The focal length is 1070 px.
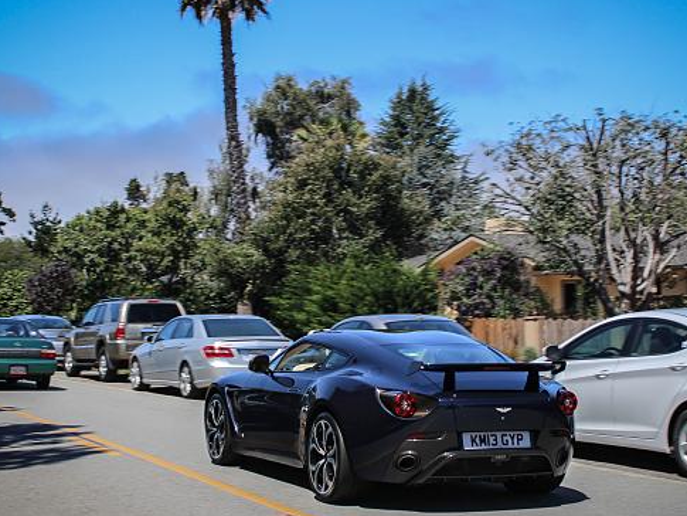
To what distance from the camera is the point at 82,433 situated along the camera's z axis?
46.4 ft

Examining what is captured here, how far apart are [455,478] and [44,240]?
39.1m

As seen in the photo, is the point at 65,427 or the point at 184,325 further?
the point at 184,325

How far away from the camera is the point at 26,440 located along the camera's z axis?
13.5m

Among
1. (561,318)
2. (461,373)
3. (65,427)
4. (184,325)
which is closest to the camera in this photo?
(461,373)

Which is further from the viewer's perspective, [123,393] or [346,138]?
[346,138]

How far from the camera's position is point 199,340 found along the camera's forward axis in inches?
770

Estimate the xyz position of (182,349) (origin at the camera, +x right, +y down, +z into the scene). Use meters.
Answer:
(-3.02, 1.71, 20.12)

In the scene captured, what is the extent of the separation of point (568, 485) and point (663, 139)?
574 inches

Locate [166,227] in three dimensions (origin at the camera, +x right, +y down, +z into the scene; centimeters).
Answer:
(-589, -101, 3583)

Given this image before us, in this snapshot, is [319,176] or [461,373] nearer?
[461,373]

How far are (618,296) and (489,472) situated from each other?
17.2m

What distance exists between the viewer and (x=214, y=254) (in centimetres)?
3374

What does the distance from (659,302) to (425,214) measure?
13263mm

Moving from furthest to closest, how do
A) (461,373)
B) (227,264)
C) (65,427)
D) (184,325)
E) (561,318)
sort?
(227,264), (561,318), (184,325), (65,427), (461,373)

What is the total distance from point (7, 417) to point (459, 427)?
10.3 meters

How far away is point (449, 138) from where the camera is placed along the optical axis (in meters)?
58.7

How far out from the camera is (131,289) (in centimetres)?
3650

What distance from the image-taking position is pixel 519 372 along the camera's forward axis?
28.3 feet

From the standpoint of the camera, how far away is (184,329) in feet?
67.3

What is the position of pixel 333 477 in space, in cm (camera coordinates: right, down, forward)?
(-8, 176, 864)

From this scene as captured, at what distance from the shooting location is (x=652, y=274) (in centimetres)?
2276

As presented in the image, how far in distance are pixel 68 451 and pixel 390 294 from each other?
1385 cm
